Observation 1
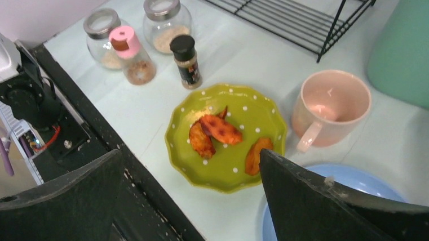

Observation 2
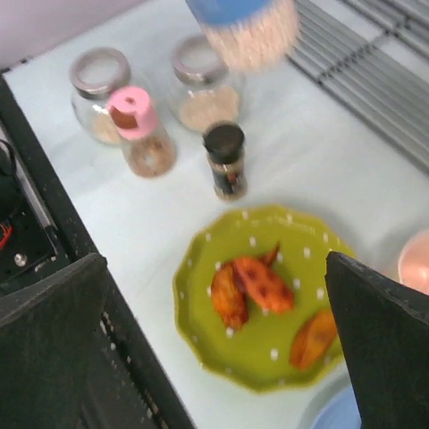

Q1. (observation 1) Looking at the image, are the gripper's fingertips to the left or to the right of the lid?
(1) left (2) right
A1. 2

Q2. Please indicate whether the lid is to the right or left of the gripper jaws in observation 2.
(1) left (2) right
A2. 1

